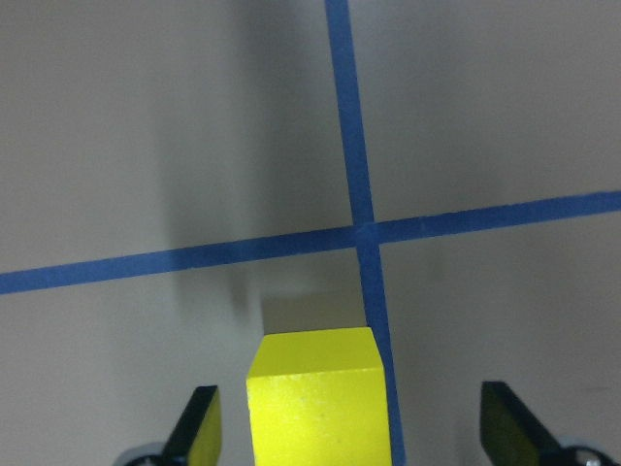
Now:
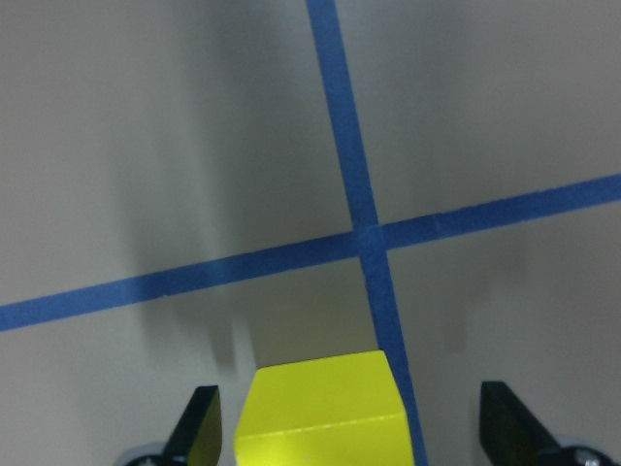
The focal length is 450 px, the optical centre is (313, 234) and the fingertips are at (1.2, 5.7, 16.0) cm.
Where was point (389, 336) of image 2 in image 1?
[376, 316]
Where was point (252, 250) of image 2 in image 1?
[268, 235]
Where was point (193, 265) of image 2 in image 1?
[219, 244]
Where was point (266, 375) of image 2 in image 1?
[272, 339]
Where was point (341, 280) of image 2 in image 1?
[339, 265]
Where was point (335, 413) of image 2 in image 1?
[328, 365]
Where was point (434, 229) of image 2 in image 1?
[420, 229]
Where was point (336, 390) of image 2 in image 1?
[329, 351]
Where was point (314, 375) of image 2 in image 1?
[312, 341]
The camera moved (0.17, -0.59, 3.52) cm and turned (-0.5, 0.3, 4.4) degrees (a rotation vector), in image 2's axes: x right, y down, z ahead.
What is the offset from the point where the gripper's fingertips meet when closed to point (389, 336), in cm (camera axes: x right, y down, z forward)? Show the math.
In image 1: (376, 316)
Lens distortion: small
With the camera's turn undone = (376, 316) rotated by (0.5, -0.3, -4.4) degrees = (379, 307)
Shift in y = 307 - 336 = -29 px
Pixels from centre = 307 - 234 = 73 px
Depth = (focal length · move down - pixels from centre · move ahead) / shift = (450 · (-0.59) - 73 · 3.52) / (-29) = (-265.5 - 256.96) / (-29) = -522.46 / (-29) = 18.0 cm
Right of the camera = (x - centre x) · depth / focal length = (389 - 313) · 18.0 / 450 = 3.0 cm
Down from the camera = (y - centre y) · depth / focal length = (336 - 234) · 18.0 / 450 = 4.1 cm
Offset = (right, down, depth) - fingertips = (3.0, 4.1, 18.0) - (1.2, 5.7, 16.0) = (1.8, -1.6, 2.0) cm
Between the fingers? no
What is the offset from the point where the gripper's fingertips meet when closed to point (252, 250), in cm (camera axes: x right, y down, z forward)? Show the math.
In image 1: (268, 235)
Lens distortion: small
With the camera's turn undone = (268, 235) rotated by (0.5, -0.3, -4.4) degrees = (266, 235)
Shift in y = 235 - 250 = -15 px
Pixels from centre = 235 - 234 = 1 px
Depth = (focal length · move down - pixels from centre · move ahead) / shift = (450 · (-0.59) - 1 · 3.52) / (-15) = (-265.5 - 3.52) / (-15) = -269.02 / (-15) = 17.9 cm
Right of the camera = (x - centre x) · depth / focal length = (252 - 313) · 17.9 / 450 = -2.4 cm
Down from the camera = (y - centre y) · depth / focal length = (250 - 234) · 17.9 / 450 = 0.6 cm
Offset = (right, down, depth) - fingertips = (-2.4, 0.6, 17.9) - (1.2, 5.7, 16.0) = (-3.6, -5.1, 1.9) cm
Between the fingers? no
